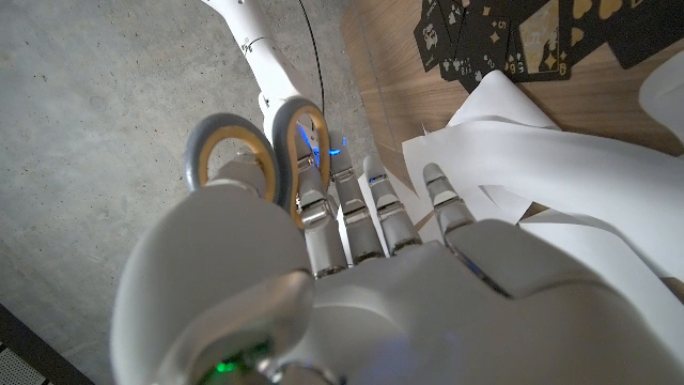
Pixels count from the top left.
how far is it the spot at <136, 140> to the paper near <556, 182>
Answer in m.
Measured in 3D, the distance from the spot at <136, 140> to the paper near <556, 182> is 1.089 m.

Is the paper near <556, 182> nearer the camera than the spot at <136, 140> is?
yes

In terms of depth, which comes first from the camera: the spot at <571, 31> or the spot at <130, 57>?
In the comparison between the spot at <571, 31> and the spot at <130, 57>, the closer to the camera is the spot at <571, 31>.

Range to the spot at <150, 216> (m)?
Along the camera's viewing axis, the spot at <150, 216> is 0.897 m out.

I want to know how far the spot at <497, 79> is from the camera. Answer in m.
The picture puts the spot at <497, 79> at a depth of 0.268 m.

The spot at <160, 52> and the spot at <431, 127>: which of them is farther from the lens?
Checking the spot at <160, 52> against the spot at <431, 127>, the farther from the camera turns out to be the spot at <160, 52>.

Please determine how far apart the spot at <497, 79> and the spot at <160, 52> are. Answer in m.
A string stretched from the spot at <497, 79> to the spot at <160, 52> would measure 0.929 m.

